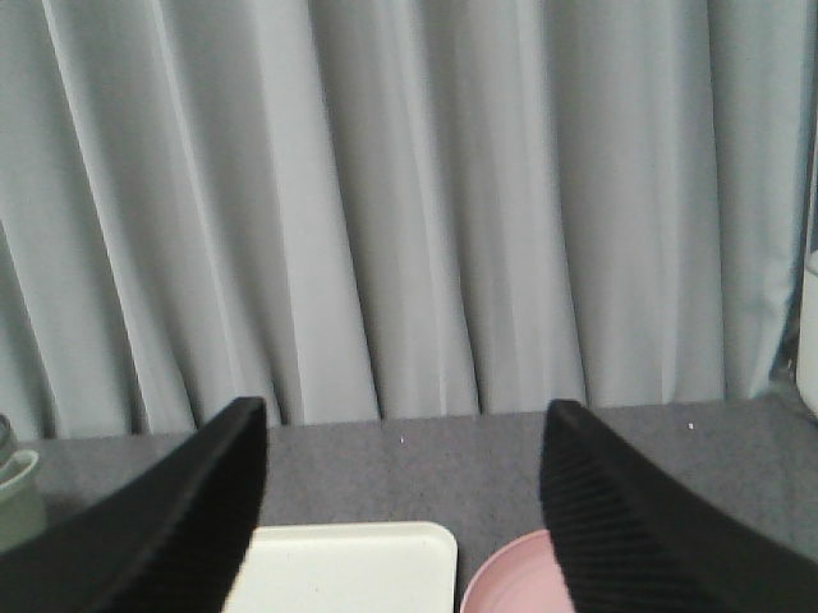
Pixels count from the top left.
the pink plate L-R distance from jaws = 3.5 inches right.
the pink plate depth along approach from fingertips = 10.9 inches.
